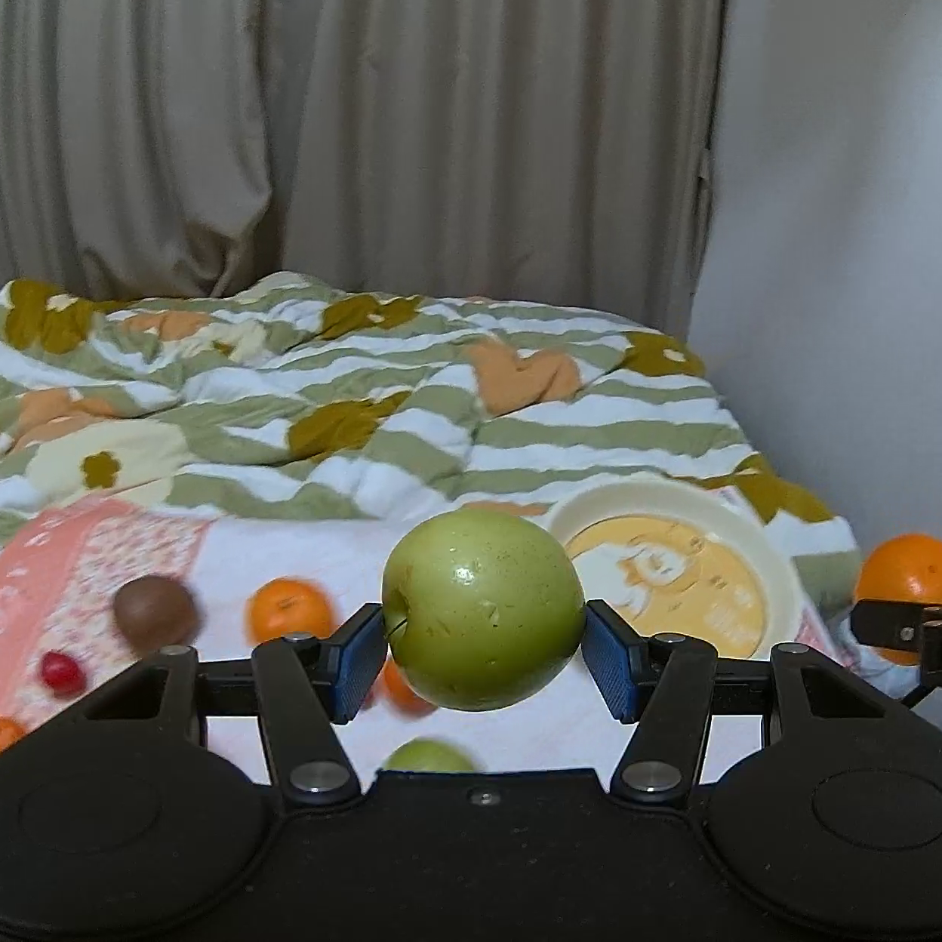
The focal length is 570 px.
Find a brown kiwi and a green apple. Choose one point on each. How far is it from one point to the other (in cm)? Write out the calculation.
Brown kiwi: pixel (152, 611), depth ≈ 30.7 cm
Green apple: pixel (483, 611), depth ≈ 12.5 cm
Offset across the image ≈ 21.6 cm
Depth offset = 30.7 − 12.5 = 18.2 cm
Total distance = √(offset across the image² + depth offset²) = √(21.6² + 18.2²) = 28.2 cm
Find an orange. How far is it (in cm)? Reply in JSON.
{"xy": [913, 577], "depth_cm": 17.4}
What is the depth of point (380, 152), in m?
1.208
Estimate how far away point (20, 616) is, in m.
0.311
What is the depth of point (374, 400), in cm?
92.5
